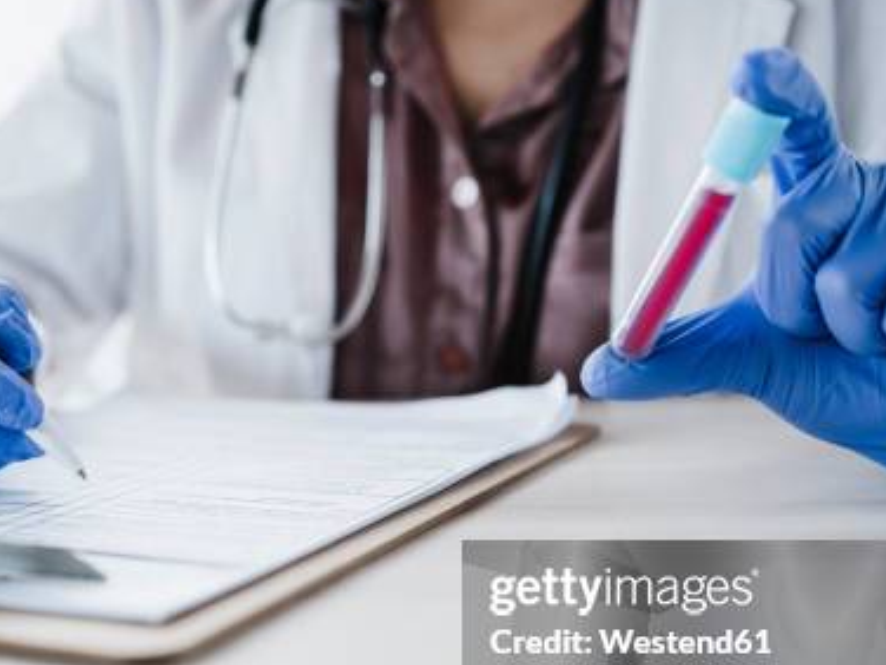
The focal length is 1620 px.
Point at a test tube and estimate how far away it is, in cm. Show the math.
Position in the image: (698, 222)
Edge pixels: (623, 357), (759, 109)
Apparent size = √((759 − 623)² + (357 − 109)²) = 283 px
Actual size ≈ 8.4 cm
Distance = focal length × actual size ÷ apparent size = 1620 × 8.4 ÷ 283 = 48.1 cm
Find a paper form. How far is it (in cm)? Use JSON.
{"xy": [227, 491], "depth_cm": 57.1}
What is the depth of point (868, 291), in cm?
52.9
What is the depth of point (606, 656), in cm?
43.7
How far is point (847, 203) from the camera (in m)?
0.519
